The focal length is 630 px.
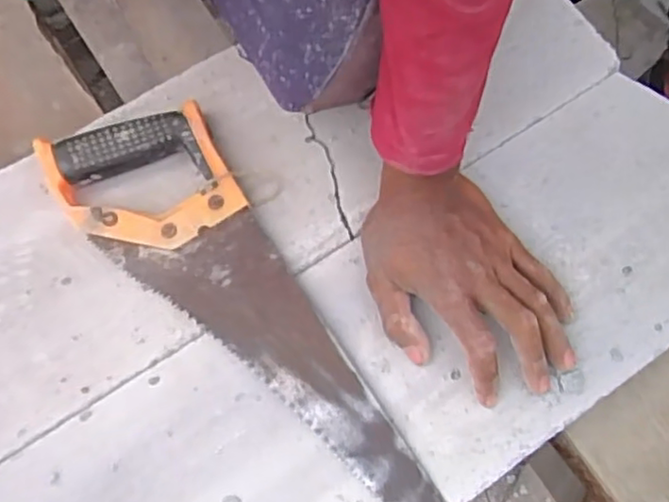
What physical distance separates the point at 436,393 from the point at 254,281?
0.499ft

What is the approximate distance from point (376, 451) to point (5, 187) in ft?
1.127

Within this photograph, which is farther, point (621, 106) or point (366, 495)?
point (621, 106)

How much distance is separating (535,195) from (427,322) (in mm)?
131

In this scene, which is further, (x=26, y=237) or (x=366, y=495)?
(x=26, y=237)

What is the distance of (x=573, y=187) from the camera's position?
467mm

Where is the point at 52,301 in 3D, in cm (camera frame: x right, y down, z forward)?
(-20.0, 3.6, 48.5)

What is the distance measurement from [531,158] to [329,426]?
0.252m

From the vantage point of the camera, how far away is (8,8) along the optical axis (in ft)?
2.154

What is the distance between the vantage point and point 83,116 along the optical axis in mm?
616

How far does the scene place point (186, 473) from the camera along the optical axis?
1.425 ft

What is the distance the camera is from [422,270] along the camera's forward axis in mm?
420

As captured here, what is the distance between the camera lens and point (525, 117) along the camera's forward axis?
48.5cm

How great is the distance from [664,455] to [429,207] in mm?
285

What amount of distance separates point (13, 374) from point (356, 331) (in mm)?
238

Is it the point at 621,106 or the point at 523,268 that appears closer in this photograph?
the point at 523,268

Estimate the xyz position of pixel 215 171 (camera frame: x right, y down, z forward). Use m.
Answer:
(-0.085, -0.059, 0.479)

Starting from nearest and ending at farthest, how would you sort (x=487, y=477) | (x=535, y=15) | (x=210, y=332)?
1. (x=487, y=477)
2. (x=210, y=332)
3. (x=535, y=15)

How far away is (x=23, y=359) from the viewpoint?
47.3cm

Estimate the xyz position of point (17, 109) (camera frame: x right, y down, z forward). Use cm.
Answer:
(-28.3, -12.8, 61.5)

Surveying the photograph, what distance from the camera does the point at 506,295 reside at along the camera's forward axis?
414 mm

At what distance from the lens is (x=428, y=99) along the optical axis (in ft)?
1.291

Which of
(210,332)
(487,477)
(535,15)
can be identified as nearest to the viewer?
(487,477)
